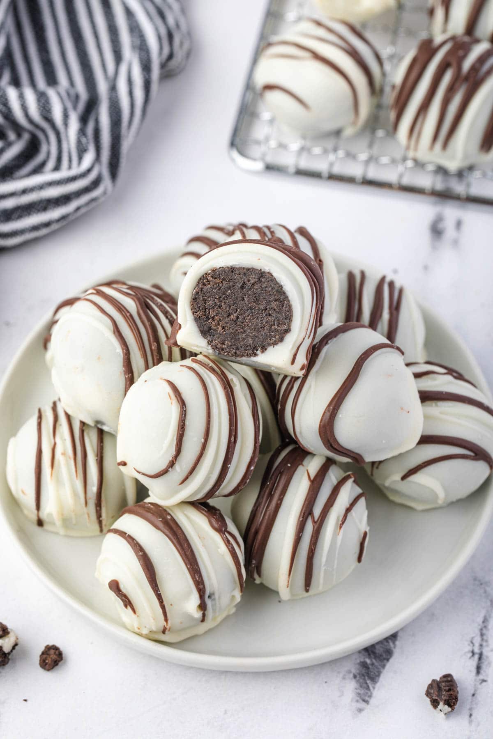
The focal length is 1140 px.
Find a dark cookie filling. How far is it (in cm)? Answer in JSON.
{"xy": [241, 310], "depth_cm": 29.6}
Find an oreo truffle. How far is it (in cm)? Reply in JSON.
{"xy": [252, 305], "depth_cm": 29.6}
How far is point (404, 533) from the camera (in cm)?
33.7
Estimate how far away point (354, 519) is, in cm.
31.7
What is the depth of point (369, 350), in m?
0.31
